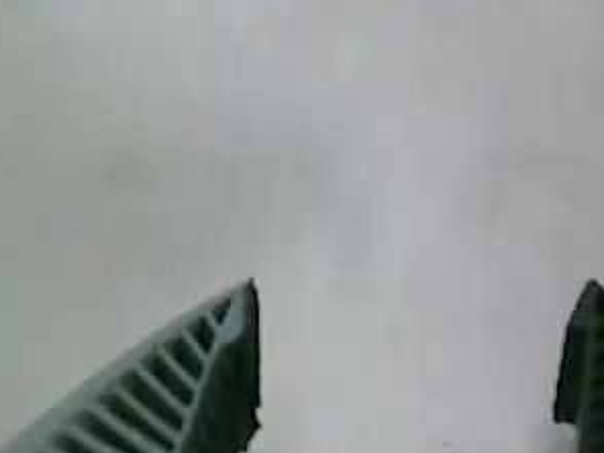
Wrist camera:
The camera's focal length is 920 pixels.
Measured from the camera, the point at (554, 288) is 18.7 centimetres away.
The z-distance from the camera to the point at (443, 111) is 19.3 centimetres.
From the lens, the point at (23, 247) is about 20.3 centimetres away.
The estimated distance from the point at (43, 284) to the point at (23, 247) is 0.9 centimetres.
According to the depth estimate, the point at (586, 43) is 19.0 centimetres from the camera.
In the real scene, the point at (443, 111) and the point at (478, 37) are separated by 1.8 centimetres, point to point.
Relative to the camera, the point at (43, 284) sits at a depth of 20.2 centimetres.
